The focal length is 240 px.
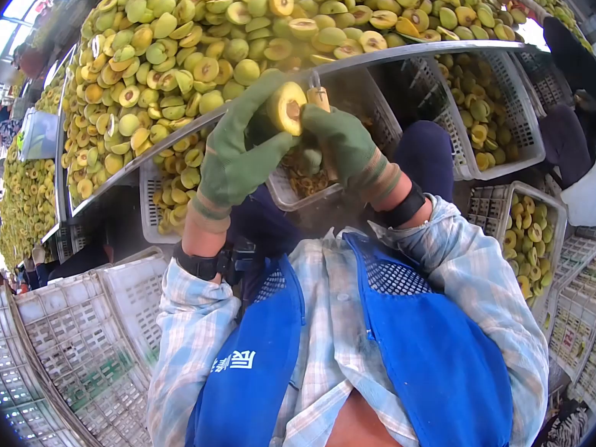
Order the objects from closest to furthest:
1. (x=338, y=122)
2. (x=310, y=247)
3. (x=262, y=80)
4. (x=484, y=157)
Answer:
(x=262, y=80), (x=338, y=122), (x=310, y=247), (x=484, y=157)

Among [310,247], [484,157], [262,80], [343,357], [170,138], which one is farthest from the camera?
[484,157]

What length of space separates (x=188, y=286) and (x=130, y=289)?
0.386 metres

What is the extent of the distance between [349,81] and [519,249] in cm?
76.6

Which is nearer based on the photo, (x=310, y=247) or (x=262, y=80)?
(x=262, y=80)

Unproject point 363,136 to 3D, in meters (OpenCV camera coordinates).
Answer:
(0.073, -0.098, 0.246)

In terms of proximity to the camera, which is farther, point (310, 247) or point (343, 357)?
point (310, 247)

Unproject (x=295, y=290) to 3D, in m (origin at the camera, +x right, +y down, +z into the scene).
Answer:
(-0.003, 0.069, 0.238)

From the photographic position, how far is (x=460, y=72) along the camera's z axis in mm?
520

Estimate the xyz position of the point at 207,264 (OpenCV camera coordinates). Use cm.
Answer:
(-11.2, 5.1, 27.5)

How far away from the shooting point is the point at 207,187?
229 millimetres

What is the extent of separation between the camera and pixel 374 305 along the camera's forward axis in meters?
0.191

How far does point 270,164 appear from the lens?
22.6 centimetres

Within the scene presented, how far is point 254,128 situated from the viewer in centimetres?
25.1

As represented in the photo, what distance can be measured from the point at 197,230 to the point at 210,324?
109mm

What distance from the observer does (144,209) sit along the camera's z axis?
0.680m

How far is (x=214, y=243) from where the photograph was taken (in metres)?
0.268

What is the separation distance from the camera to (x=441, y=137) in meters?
0.338

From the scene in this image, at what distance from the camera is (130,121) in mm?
440

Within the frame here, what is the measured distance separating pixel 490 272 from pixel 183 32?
67.3 cm

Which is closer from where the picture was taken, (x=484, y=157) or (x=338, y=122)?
(x=338, y=122)

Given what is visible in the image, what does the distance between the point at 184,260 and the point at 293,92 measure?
0.237 m

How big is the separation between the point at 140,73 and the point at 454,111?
803 mm
